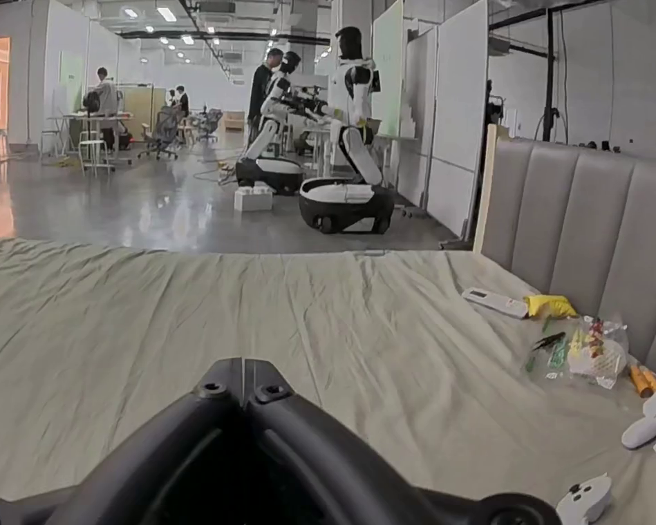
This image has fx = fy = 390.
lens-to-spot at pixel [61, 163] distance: 4788mm.
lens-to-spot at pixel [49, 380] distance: 428mm.
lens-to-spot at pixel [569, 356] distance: 612mm.
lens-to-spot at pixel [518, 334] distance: 703mm.
